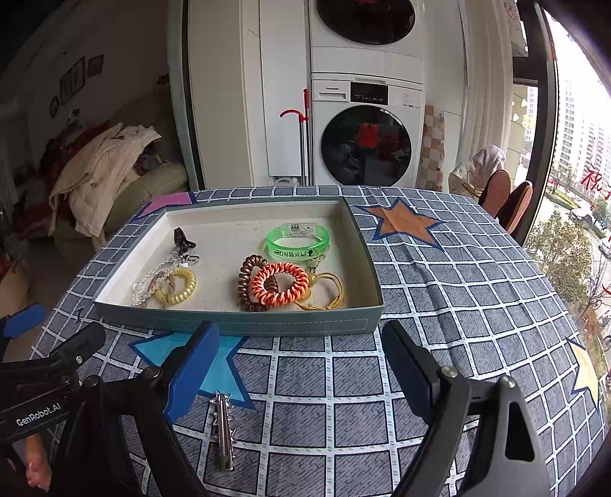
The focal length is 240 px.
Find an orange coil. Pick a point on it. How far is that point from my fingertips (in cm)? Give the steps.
Where the fingertips would meet: pixel (301, 326), depth ≈ 12.9 cm
Orange coil: pixel (298, 289), depth ≈ 20.8 cm
Forward = object depth − fingertip depth = 20.8 − 12.9 = 7.9 cm
Right of the fingertips ≈ -0.2 cm
Down from the fingertips ≈ -1.2 cm
Total distance = √(forward² + right² + down²) = √(7.9² + (-0.2)² + (-1.2)²) = 8.0 cm
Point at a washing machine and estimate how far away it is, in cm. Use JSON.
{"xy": [367, 125], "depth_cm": 103.7}
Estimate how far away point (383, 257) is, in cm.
27.5
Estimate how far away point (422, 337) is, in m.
0.18
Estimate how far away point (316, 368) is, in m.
0.17
